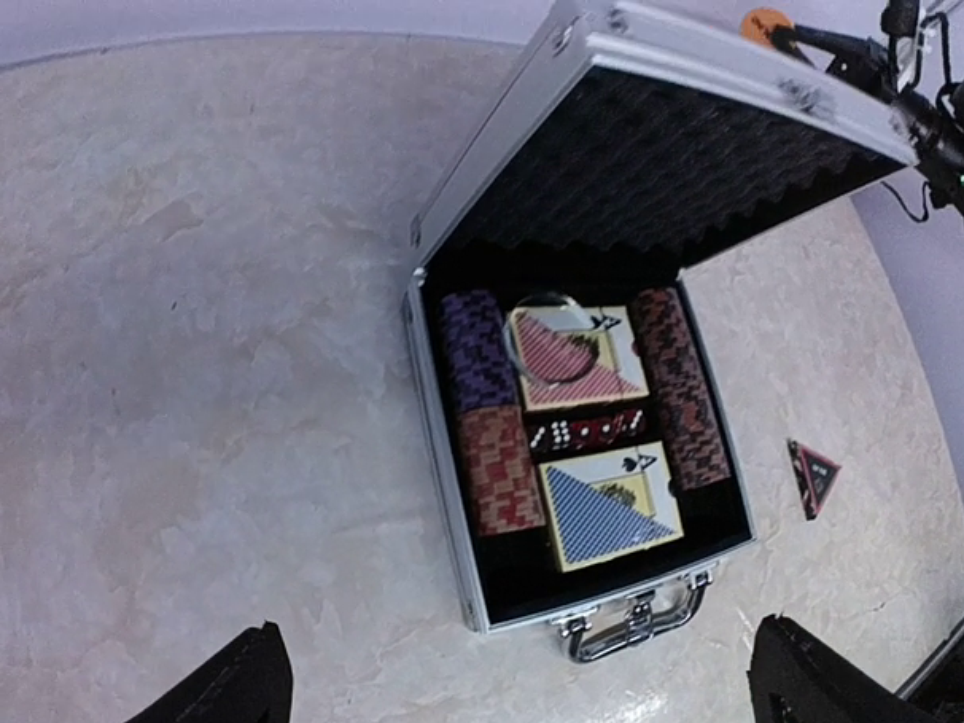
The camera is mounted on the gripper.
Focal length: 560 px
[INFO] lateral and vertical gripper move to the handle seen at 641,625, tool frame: right: 0.081 m and down: 0.191 m
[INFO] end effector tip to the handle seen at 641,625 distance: 0.263 m
